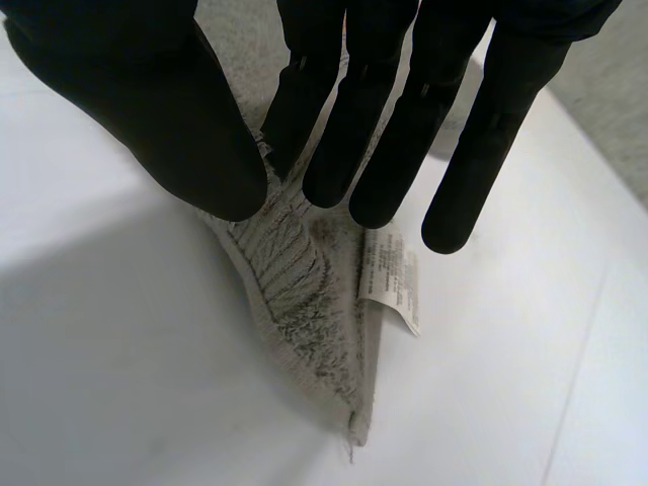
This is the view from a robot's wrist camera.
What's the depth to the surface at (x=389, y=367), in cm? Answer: 17.4 cm
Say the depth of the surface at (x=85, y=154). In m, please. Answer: 0.142 m
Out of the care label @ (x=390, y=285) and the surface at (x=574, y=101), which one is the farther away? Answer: the surface at (x=574, y=101)
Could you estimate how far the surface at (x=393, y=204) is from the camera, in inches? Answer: 5.1 in
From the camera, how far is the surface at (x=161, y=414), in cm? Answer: 11.9 cm
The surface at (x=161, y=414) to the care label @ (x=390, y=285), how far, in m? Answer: 0.110 m
